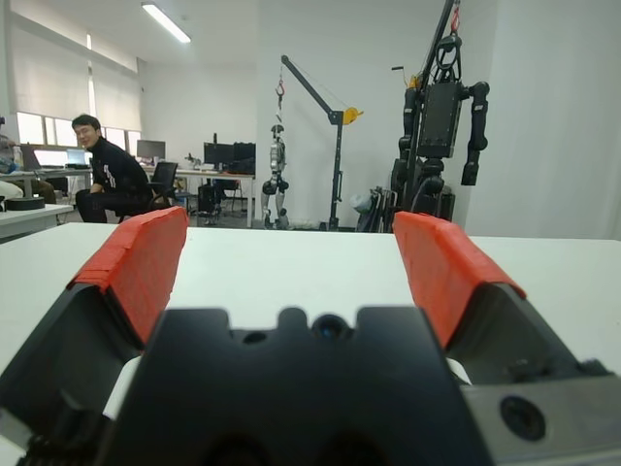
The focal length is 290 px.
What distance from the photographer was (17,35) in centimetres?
285.6

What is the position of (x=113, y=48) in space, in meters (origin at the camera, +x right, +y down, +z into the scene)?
(-2.406, -2.638, 3.878)

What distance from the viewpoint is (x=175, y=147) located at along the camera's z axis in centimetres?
422.2

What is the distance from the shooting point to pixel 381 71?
2.774 m

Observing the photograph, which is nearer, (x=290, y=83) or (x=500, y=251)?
(x=500, y=251)

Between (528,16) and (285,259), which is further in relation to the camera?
(528,16)

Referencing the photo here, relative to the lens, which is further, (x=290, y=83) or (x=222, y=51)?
(x=222, y=51)

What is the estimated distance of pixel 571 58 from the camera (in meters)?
2.198

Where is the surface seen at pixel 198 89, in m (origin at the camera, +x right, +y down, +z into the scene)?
(-1.278, -2.111, 3.989)

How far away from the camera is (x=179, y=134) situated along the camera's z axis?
13.684ft

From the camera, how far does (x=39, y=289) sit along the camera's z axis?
1.085ft

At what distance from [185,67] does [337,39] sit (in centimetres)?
223.9

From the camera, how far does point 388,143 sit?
2913mm

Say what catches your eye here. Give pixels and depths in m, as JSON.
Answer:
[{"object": "person", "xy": [106, 178], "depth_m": 2.369}]

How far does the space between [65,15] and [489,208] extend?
5.060m

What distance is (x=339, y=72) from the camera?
9.268 feet

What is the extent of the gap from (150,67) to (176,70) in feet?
1.250

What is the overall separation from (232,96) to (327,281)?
4179mm
